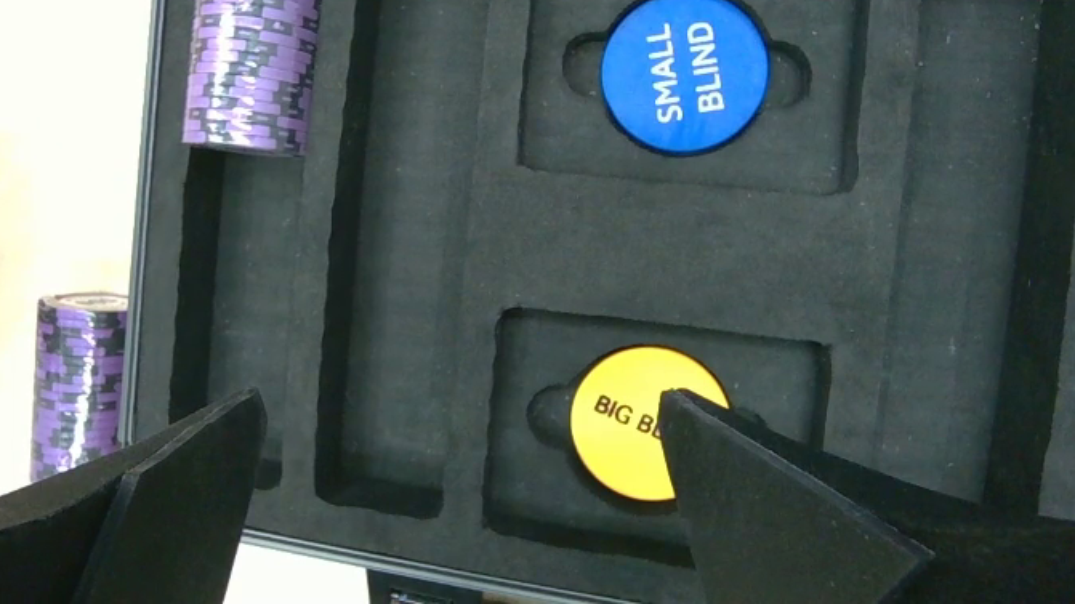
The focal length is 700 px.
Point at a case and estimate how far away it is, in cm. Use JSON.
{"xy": [877, 258], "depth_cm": 18.3}
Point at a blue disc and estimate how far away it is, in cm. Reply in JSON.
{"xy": [683, 63], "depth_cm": 20.8}
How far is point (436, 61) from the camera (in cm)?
22.6
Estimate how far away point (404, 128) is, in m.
0.228
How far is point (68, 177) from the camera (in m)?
0.286
